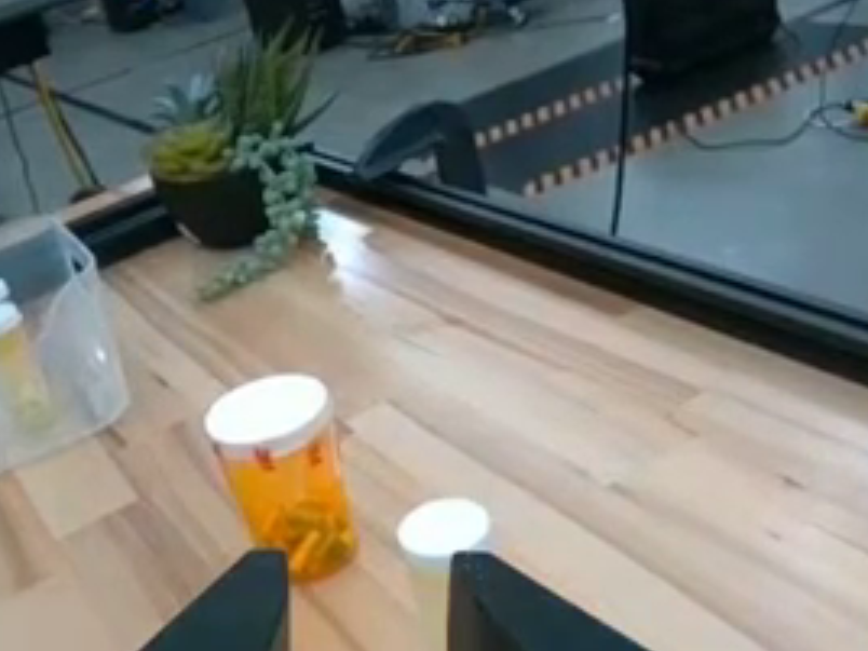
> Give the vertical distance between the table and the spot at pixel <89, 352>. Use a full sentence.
Measured up from the table, the spot at pixel <89, 352> is at 4.0cm.
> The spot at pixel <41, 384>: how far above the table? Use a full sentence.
The spot at pixel <41, 384> is 3.5cm above the table.
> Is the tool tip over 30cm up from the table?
no
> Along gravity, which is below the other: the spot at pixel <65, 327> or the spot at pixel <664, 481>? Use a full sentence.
The one that's lower is the spot at pixel <664, 481>.
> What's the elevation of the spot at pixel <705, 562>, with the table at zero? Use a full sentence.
Relative to the table, the height of the spot at pixel <705, 562> is 0.0cm.
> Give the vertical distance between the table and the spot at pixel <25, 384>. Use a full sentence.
Measured up from the table, the spot at pixel <25, 384> is at 3.9cm.
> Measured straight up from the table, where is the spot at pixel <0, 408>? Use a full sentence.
The spot at pixel <0, 408> is 3.3cm above the table.
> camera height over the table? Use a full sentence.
The camera is 25.3cm above the table.
